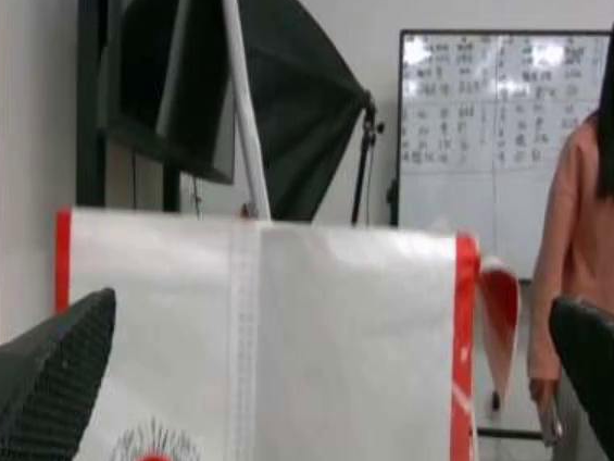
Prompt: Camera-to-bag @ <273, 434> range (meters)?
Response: 0.21 m

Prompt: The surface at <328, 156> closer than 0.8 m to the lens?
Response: no

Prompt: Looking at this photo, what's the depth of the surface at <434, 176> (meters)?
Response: 2.53 m

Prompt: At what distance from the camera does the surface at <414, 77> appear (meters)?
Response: 2.53 m

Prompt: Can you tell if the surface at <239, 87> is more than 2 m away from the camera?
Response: no

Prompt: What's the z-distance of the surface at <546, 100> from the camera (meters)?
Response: 2.49 m

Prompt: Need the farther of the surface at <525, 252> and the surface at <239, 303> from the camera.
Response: the surface at <525, 252>

